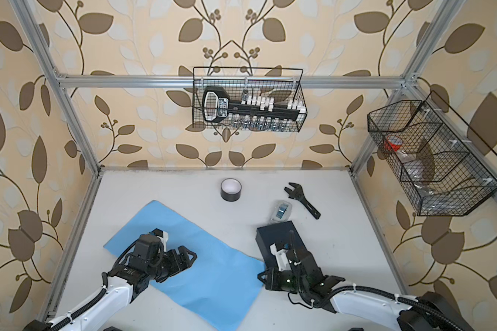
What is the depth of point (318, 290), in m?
0.649
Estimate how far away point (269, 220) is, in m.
1.018
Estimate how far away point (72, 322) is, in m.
0.463
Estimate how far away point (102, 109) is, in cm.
103.9
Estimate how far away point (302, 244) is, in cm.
91.2
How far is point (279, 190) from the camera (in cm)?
114.8
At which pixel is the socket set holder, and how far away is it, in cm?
(252, 112), 85.8 cm
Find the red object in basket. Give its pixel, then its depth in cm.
(391, 144), 81.4 cm
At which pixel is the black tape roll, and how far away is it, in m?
(230, 188), 1.145 m
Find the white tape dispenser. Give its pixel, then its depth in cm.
(281, 212), 102.1 cm
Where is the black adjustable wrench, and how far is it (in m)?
(297, 193), 1.127 m
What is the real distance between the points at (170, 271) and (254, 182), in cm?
57.0
